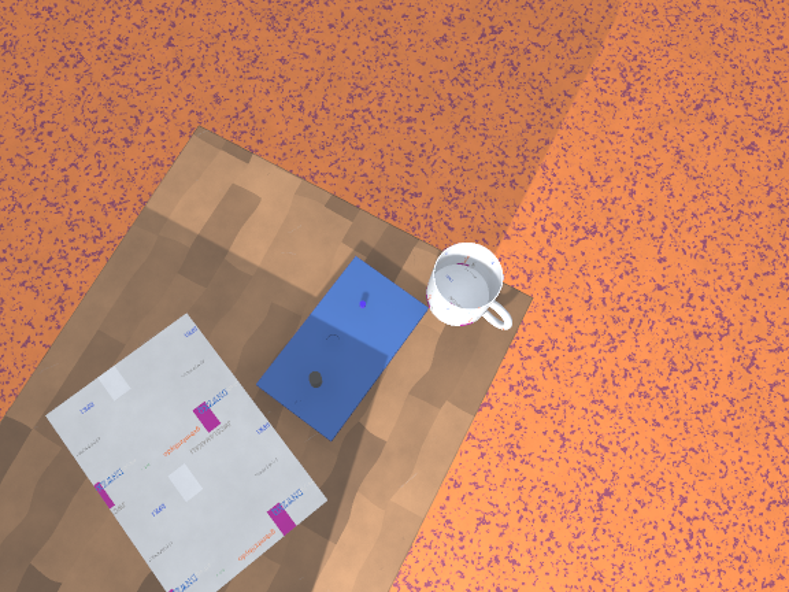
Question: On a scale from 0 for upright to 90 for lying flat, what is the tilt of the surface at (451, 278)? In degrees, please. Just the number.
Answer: 90

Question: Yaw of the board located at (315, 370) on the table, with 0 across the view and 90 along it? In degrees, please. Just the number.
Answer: 54

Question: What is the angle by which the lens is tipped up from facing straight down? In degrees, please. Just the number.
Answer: 15

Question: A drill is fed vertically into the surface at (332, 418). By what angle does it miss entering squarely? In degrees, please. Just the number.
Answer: 0

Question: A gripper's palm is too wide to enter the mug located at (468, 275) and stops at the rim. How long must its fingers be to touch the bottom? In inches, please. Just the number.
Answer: 3.5

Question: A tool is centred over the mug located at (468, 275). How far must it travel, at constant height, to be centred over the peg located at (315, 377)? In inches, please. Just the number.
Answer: 8.6

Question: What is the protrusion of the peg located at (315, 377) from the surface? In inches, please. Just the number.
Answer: 1.4

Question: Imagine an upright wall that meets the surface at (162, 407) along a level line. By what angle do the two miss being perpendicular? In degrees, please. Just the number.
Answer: 0

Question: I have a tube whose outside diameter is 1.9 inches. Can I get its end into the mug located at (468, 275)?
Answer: Yes

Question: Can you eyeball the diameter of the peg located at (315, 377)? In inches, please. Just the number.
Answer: 0.6

